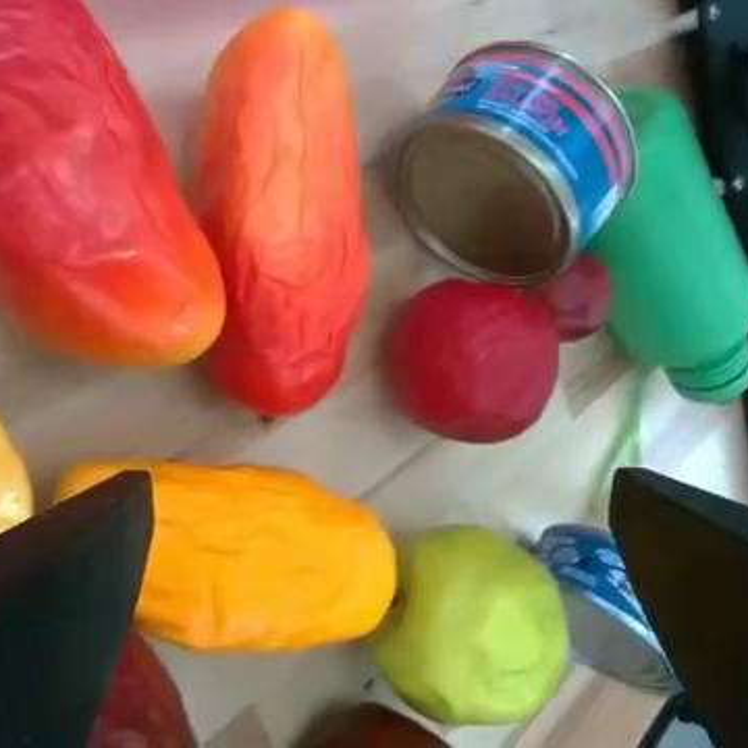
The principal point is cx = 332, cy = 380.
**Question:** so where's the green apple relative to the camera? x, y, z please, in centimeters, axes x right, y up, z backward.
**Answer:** (4.9, -8.4, -23.3)

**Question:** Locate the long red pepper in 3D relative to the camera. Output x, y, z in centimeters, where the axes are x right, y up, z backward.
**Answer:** (-6.8, 4.6, -14.6)

